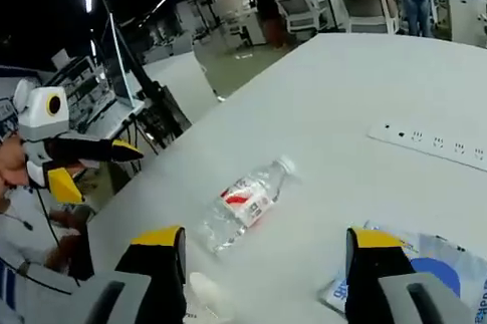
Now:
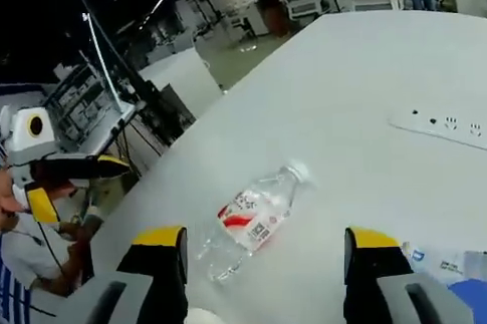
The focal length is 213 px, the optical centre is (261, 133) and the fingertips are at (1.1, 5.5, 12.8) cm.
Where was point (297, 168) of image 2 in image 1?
[286, 163]
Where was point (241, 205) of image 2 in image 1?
[240, 187]
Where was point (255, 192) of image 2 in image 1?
[251, 178]
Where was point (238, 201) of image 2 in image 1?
[238, 184]
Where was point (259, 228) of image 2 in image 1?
[254, 206]
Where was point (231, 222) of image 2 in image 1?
[232, 200]
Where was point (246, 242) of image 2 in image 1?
[243, 217]
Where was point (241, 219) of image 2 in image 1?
[240, 197]
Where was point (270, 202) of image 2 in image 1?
[264, 186]
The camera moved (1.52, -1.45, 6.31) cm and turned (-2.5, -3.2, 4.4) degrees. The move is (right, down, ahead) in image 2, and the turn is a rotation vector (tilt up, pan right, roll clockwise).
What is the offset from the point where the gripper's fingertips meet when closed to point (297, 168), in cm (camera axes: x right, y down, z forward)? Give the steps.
Match in image 1: (286, 163)
Lens distortion: small
Corrected for the turn = (286, 163) rotated by (2.5, 3.2, -4.4) degrees = (300, 151)
Shift in y = 151 − 168 = -17 px
Pixels from centre = 151 − 133 = 18 px
Depth = (focal length × move down − pixels from centre × move ahead) ÷ shift = (213 × (-1.45) − 18 × 6.31) ÷ (-17) = (-308.85 − 113.58) ÷ (-17) = -422.43 ÷ (-17) = 24.8 cm
Right of the camera = (x − centre x) × depth ÷ focal length = (297 − 261) × 24.8 ÷ 213 = 4.2 cm
Down from the camera = (y − centre y) × depth ÷ focal length = (168 − 133) × 24.8 ÷ 213 = 4.1 cm
Offset = (right, down, depth) − fingertips = (4.2, 4.1, 24.8) − (1.1, 5.5, 12.8) = (3.1, -1.4, 12.0) cm
Is that point where the fingertips would close? no
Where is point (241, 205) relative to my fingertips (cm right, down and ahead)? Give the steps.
Match in image 1: (240, 187)
Lens distortion: small
Corrected for the turn = (240, 187) rotated by (2.5, 3.2, -4.4) degrees = (256, 178)
Shift in y = 178 − 205 = -27 px
Pixels from centre = 178 − 133 = 45 px
Depth = (focal length × move down − pixels from centre × move ahead) ÷ shift = (213 × (-1.45) − 45 × 6.31) ÷ (-27) = (-308.85 − 283.95) ÷ (-27) = -592.8 ÷ (-27) = 22.0 cm
Right of the camera ≈ -2.2 cm
Down from the camera ≈ 7.8 cm
Offset = (right, down, depth) − fingertips = (-2.2, 7.8, 22.0) − (1.1, 5.5, 12.8) = (-3.3, 2.3, 9.2) cm
Is that point where the fingertips would close? no
